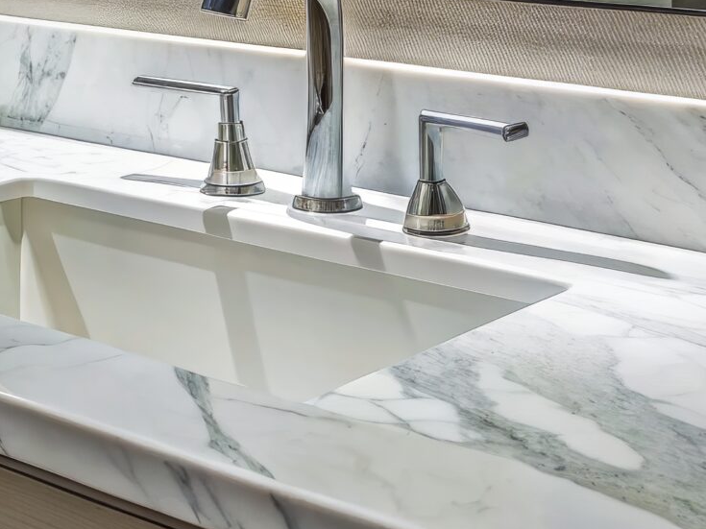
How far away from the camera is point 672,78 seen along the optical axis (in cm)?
130

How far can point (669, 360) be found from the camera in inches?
40.4

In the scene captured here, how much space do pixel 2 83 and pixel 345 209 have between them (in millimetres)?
621

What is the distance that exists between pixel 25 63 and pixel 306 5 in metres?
0.54

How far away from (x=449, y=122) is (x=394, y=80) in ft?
0.52

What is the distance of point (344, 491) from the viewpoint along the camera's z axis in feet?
2.60

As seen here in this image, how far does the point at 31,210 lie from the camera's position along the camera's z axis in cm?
156

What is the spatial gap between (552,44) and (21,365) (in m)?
0.60

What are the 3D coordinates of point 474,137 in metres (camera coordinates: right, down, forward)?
(0.11, -0.11, 1.41)

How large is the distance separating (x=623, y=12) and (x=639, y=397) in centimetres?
46

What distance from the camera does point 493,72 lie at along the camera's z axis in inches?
55.8

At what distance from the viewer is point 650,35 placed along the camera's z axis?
1304 mm

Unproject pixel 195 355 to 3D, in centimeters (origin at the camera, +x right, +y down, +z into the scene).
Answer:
(-15, 8, 144)

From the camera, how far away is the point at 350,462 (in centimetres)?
83

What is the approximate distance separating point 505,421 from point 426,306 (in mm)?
378

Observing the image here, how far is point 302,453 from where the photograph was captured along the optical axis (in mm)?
845

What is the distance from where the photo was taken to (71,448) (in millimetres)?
895

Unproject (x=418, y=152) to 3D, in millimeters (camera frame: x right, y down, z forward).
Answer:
(58, -102, 1437)
